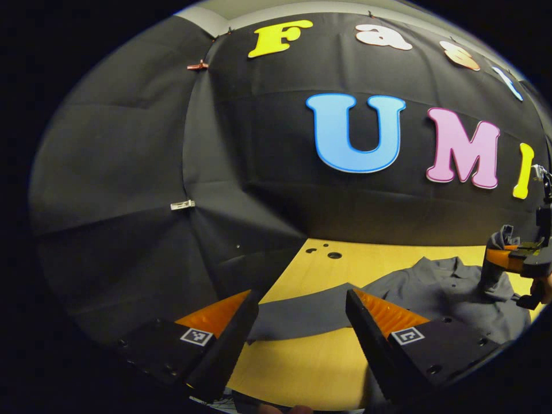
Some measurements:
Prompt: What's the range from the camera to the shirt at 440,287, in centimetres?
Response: 31.4

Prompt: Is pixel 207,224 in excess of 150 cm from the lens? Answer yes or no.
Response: no

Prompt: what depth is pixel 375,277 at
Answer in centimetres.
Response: 45.0

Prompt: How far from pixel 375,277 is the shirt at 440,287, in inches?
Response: 8.5

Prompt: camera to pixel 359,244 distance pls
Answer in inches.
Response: 26.6

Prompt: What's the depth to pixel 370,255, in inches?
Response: 23.0

